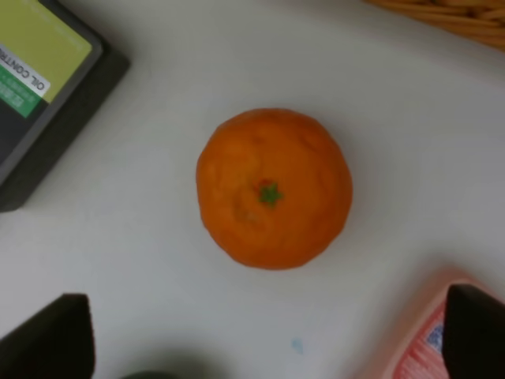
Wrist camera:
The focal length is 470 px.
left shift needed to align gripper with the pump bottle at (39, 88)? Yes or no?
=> yes
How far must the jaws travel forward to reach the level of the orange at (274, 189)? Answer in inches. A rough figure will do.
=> Along the tool axis, the orange at (274, 189) sits beyond the tool tip by 3 inches.
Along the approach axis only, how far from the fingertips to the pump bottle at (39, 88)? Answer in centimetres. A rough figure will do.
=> Ignoring sideways offset, the pump bottle at (39, 88) is ahead of the fingertips along the gripper's axis by 12 centimetres.
